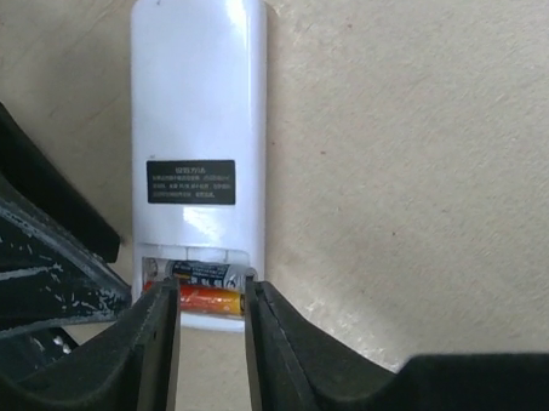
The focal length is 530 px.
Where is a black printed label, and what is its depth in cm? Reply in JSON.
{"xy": [186, 181], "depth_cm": 20.4}
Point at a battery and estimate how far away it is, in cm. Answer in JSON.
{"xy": [222, 275], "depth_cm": 20.4}
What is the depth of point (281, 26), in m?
0.204
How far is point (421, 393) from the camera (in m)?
0.035
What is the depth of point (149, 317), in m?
0.105
